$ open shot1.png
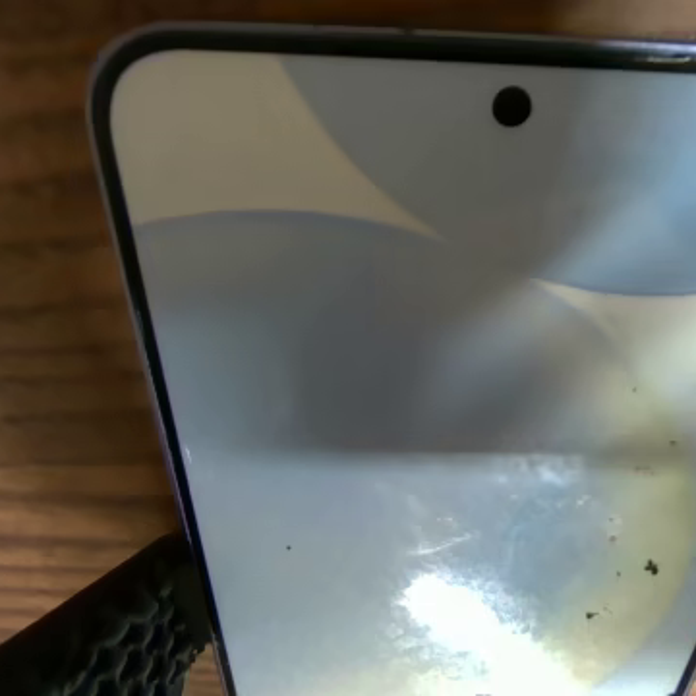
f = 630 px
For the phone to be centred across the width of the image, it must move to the left.
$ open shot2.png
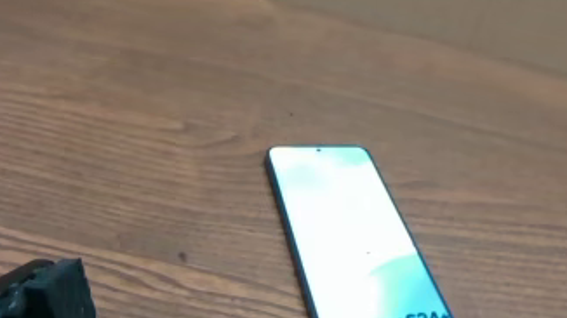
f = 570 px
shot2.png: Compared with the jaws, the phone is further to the right in the image.
